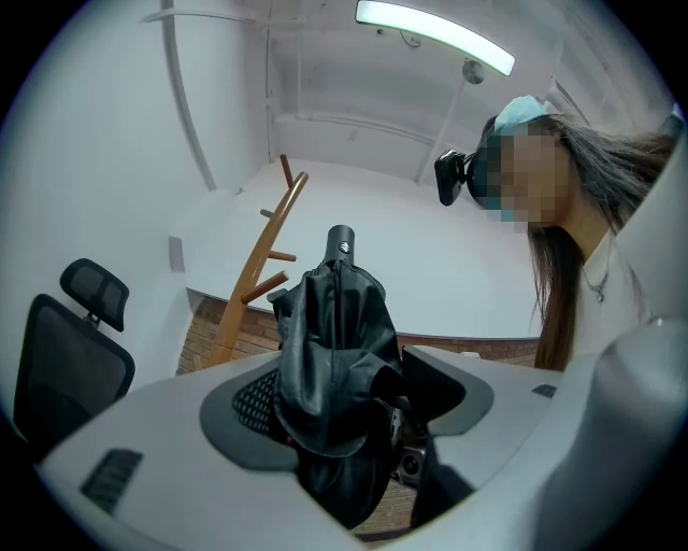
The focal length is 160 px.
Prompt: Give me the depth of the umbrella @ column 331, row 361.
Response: 3.6 inches.

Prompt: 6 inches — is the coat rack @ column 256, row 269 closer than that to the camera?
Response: No.

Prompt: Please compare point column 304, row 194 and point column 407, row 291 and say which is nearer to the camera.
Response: Point column 407, row 291.

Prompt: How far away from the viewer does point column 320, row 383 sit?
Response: 3.2 inches.

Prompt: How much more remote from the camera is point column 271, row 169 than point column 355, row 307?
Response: 52.8 inches.

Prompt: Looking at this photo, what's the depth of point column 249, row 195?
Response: 47.7 inches.

